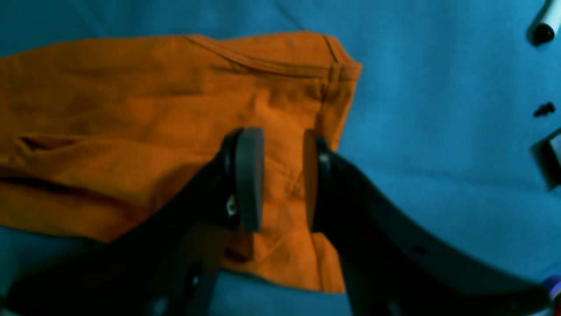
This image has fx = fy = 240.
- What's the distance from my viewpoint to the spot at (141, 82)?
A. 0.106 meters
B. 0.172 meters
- B. 0.172 meters
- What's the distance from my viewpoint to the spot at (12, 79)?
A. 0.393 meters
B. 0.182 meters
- B. 0.182 meters
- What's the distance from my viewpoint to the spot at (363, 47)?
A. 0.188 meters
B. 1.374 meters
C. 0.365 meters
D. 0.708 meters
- A. 0.188 meters
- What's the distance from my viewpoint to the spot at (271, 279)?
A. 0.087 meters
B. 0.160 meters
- B. 0.160 meters
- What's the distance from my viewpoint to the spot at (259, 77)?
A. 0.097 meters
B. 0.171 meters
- B. 0.171 meters
